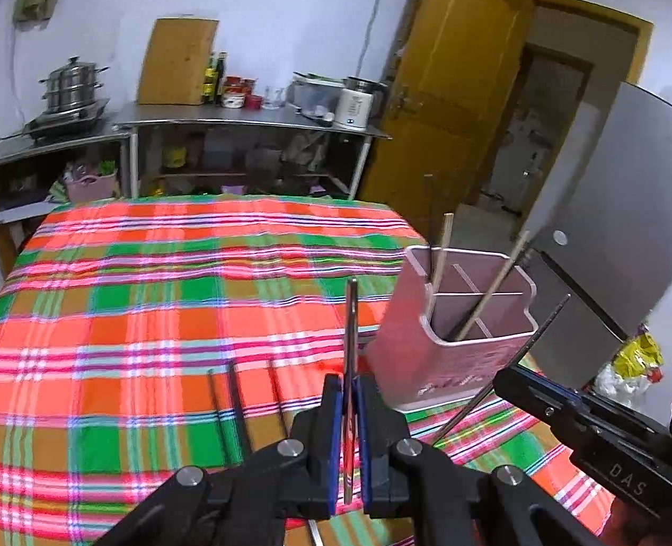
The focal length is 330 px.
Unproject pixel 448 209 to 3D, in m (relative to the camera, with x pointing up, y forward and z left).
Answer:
(0.441, 2.093, -0.753)

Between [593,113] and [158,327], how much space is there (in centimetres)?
318.0

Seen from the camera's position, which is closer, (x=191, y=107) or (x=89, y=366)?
(x=89, y=366)

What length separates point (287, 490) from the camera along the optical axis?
6.4cm

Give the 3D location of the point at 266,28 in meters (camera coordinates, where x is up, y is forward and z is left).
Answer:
(1.198, 1.238, 0.346)

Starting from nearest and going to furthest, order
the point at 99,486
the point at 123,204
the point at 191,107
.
the point at 99,486
the point at 123,204
the point at 191,107

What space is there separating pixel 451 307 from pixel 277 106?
1.548 metres

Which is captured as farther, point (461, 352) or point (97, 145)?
point (97, 145)

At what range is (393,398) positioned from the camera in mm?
310

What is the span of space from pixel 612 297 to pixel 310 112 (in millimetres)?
1476

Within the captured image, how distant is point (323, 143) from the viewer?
1667 millimetres

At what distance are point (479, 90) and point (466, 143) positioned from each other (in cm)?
35.6

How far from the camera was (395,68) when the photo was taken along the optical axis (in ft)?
4.771

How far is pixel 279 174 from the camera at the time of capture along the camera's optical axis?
1539mm

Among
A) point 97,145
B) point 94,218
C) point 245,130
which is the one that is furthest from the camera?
point 245,130

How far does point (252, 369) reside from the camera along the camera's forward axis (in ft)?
1.012

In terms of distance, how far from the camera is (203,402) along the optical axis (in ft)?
0.873

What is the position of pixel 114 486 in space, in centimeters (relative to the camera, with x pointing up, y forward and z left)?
(-16.6, 17.4, 18.3)

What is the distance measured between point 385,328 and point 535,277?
3.390ft

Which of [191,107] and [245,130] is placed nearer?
[191,107]

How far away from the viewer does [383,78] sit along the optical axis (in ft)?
5.458

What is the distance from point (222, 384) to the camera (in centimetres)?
28.6

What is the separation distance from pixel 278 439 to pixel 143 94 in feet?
5.190
